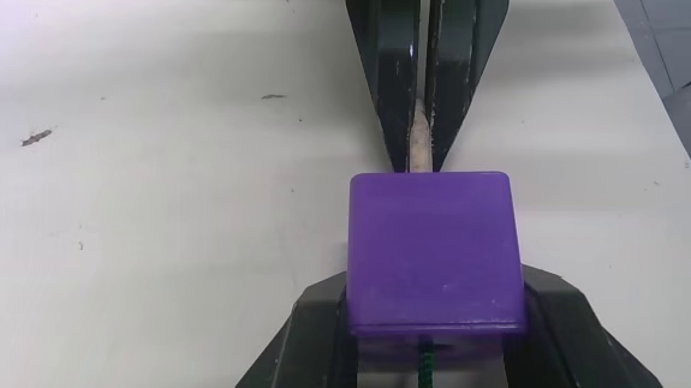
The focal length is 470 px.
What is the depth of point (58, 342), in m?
0.102
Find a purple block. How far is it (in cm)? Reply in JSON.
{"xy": [435, 254], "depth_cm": 7.8}
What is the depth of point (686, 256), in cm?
10.9
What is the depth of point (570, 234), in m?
0.112
